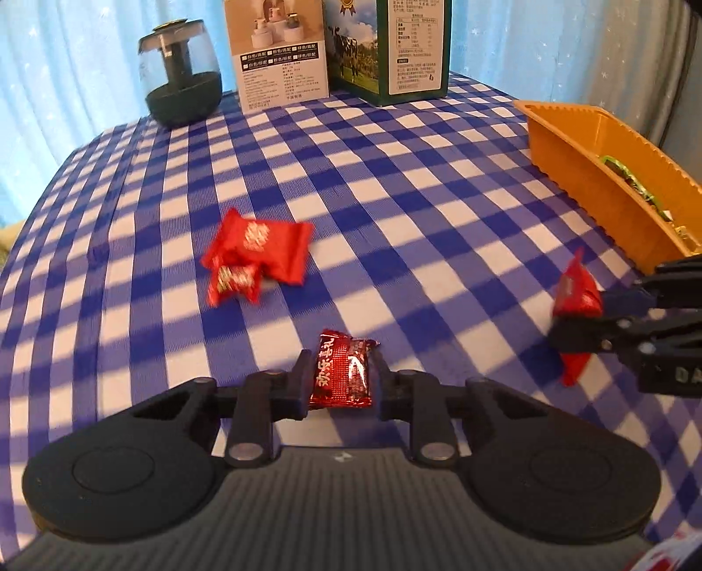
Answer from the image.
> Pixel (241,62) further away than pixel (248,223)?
Yes
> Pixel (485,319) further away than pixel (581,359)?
Yes
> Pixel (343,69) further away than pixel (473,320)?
Yes
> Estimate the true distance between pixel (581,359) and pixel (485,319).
6.7 cm
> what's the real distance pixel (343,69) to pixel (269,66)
11.9 cm
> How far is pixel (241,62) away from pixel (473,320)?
42.5 cm
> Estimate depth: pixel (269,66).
38.0 cm
